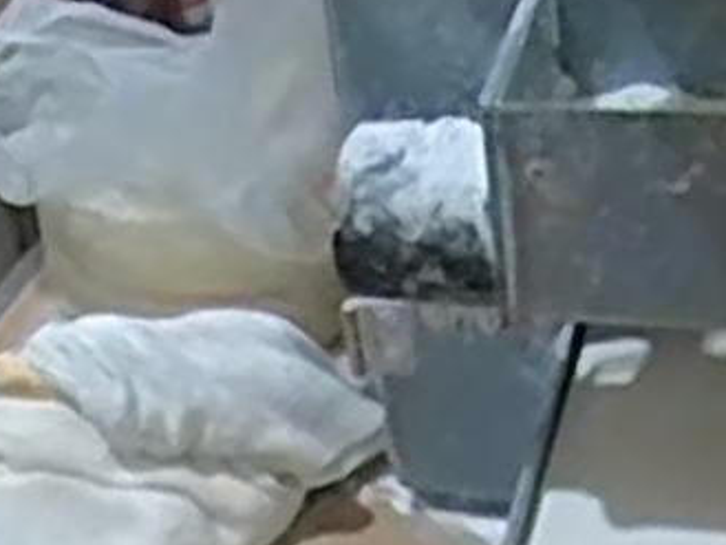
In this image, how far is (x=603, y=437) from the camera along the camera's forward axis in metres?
0.688

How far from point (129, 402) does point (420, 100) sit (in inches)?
7.36

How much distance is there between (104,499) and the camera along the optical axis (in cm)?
72.9

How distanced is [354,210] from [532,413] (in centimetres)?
17.9

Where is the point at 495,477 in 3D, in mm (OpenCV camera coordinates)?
(57, 88, 752)

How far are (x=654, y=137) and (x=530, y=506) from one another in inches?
6.32

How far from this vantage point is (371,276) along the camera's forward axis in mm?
586

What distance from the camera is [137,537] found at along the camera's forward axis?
72.6 cm

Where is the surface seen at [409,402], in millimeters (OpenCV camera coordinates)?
(20, 55, 743)

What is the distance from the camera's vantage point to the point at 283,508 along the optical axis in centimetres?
75.3

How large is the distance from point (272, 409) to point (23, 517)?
0.112 metres

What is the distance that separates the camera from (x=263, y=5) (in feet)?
2.340

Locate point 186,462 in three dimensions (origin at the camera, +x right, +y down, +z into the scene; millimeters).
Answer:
(-74, 80, 742)

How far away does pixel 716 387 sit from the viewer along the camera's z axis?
66.7 cm

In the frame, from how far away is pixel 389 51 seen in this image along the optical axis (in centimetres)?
63.8

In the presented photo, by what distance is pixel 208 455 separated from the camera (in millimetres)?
742

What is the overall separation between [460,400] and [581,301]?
0.187 metres

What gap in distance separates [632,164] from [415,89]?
14.3 cm
